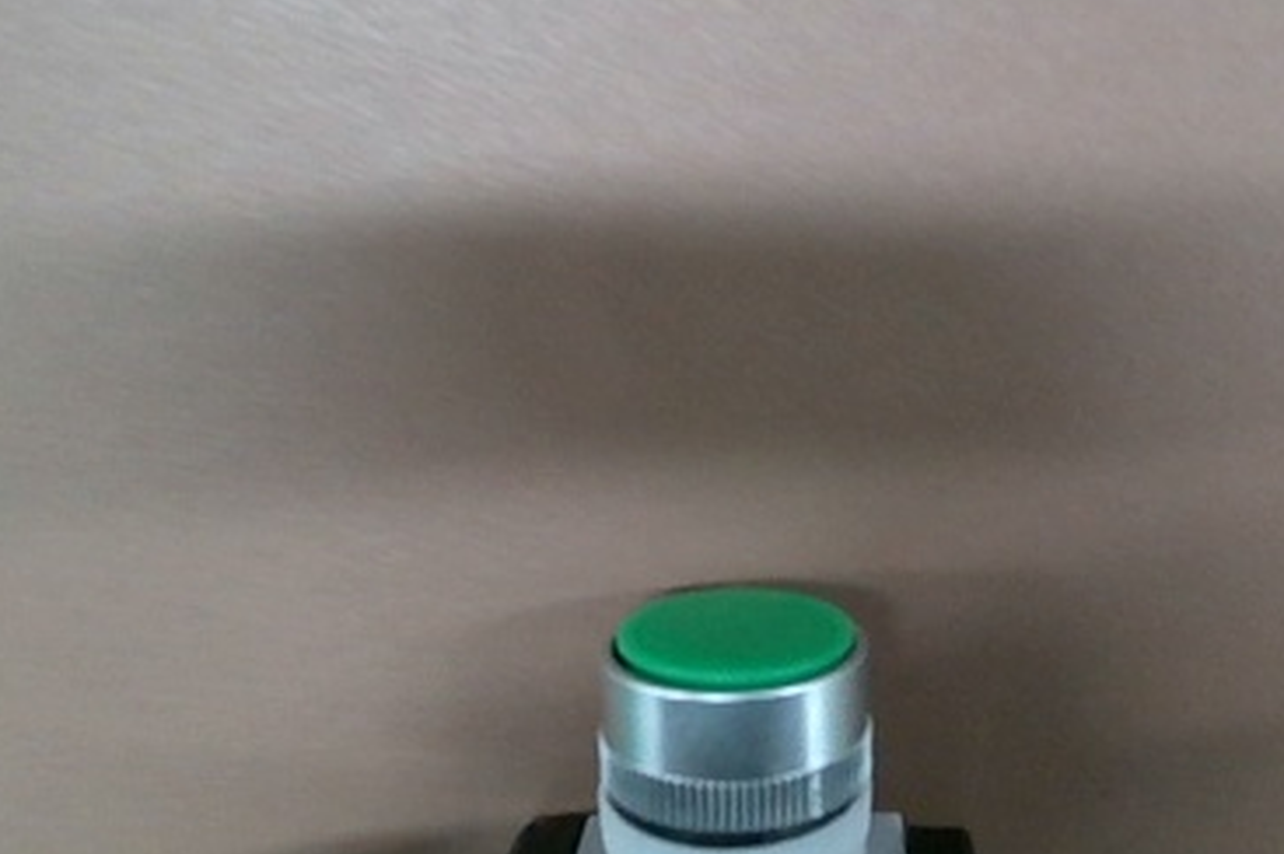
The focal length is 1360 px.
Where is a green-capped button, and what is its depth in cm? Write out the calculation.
Position in the image: (711, 638)
Opposite edges: (617, 640), (858, 640)
Size in the image = 858 - 617 = 241 px
Real size ~ 2.4 cm
Depth = focal length * real size / size in the image = 1360 * 2.4 / 241 = 13.5 cm
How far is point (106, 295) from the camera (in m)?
0.14
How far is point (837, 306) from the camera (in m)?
0.15
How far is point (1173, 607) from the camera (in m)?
0.16
